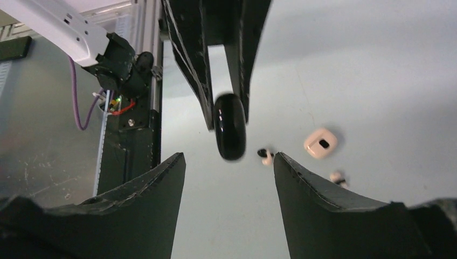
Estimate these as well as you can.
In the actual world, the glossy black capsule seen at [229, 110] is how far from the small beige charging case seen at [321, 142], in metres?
About 0.283 metres apart.
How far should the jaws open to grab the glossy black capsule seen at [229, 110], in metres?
Just about 0.023 metres.
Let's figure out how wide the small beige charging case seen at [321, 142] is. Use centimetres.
Something like 5.3 centimetres.
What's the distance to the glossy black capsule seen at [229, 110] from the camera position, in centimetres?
Somewhere near 16.7 centimetres.
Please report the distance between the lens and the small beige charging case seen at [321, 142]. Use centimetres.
Maybe 39.9 centimetres.
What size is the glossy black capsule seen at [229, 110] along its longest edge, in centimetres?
Around 4.8 centimetres, longest side.
